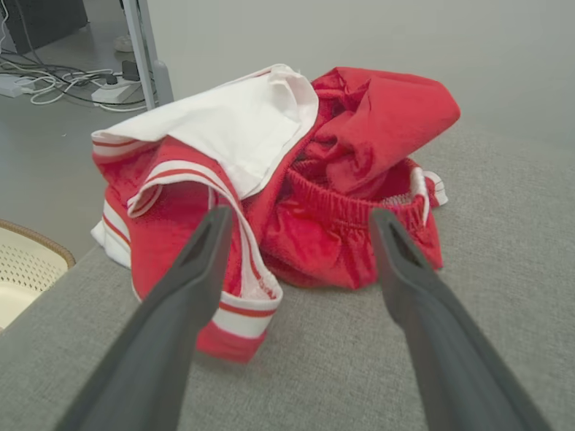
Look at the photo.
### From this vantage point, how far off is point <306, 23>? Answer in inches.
25.9 in, roughly.

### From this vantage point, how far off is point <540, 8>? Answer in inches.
19.1 in, roughly.

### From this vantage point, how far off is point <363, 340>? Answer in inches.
7.4 in, roughly.

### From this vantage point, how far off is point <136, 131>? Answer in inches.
8.3 in, roughly.

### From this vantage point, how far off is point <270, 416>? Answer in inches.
6.5 in, roughly.

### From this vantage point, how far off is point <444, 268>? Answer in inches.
8.7 in, roughly.

